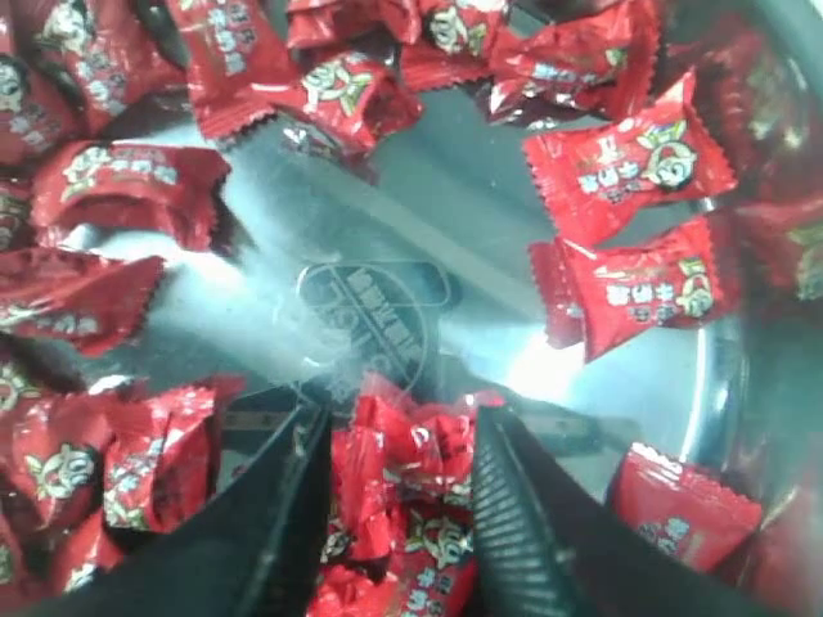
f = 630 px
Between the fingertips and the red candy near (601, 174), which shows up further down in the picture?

the fingertips

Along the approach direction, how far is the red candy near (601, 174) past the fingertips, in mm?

43 millimetres

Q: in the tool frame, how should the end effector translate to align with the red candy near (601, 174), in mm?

right: 45 millimetres, up: 44 millimetres

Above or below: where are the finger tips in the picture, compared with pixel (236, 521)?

above

